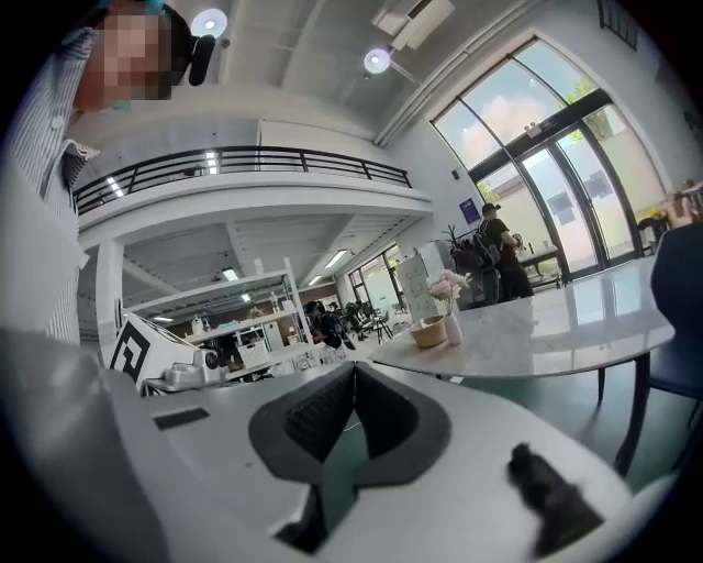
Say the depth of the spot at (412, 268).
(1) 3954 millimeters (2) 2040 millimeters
(1)
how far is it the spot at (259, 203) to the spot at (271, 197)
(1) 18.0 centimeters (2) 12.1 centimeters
(1)
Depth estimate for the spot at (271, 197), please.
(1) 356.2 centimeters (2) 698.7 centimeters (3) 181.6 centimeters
(3)
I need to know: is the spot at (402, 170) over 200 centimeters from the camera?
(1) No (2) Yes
(2)
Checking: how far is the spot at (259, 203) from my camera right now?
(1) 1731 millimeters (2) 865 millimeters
(1)
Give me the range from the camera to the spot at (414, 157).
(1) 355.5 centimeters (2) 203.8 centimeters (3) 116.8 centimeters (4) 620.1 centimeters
(1)
